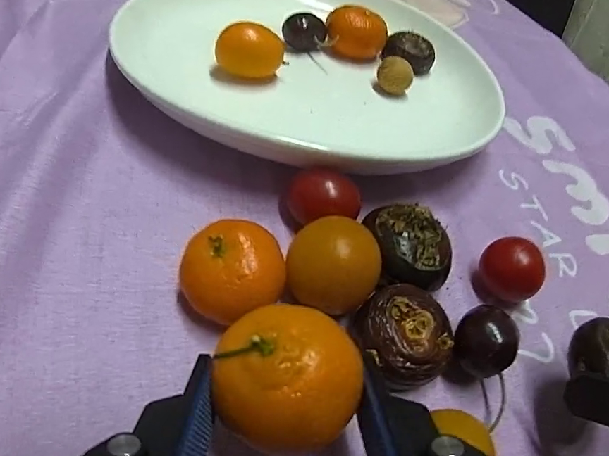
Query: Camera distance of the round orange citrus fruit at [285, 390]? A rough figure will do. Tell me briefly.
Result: About 95 mm from the camera.
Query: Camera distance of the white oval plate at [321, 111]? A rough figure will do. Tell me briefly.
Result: About 239 mm from the camera.
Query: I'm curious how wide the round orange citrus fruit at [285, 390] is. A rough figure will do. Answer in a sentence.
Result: I'd estimate 37 mm.
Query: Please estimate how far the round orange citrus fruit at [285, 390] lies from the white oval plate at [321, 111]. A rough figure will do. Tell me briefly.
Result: approx 185 mm
